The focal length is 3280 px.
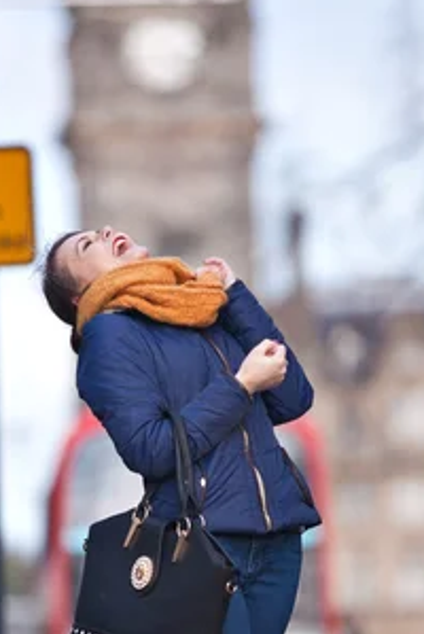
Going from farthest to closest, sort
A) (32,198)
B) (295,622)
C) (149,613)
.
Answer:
(295,622)
(32,198)
(149,613)

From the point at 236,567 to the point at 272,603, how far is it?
176 mm

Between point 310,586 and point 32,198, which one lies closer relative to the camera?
point 32,198

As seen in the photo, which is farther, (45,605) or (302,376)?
(45,605)

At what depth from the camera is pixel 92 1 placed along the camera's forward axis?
1609cm

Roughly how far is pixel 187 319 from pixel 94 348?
0.24 metres

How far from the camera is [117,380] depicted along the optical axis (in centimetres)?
719

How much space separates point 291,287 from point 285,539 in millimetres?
19201

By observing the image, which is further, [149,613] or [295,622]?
[295,622]

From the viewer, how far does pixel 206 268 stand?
752 centimetres

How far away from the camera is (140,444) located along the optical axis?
7087mm

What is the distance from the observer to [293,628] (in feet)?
77.5

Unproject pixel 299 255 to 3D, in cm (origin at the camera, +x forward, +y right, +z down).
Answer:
(2249, 60, -42)

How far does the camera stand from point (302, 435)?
24.0m

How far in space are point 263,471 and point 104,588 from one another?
1.47 feet

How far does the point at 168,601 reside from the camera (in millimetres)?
7050

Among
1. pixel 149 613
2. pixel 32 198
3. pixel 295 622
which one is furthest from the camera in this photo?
pixel 295 622

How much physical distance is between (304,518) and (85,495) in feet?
52.6

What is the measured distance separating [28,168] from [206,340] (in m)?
4.27

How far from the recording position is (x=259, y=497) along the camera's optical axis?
724 centimetres

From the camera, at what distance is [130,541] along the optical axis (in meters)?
7.13

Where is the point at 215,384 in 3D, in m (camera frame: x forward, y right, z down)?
(7.18, 0.01, 0.15)

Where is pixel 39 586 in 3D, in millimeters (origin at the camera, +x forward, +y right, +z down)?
(26369, -1391, 2167)
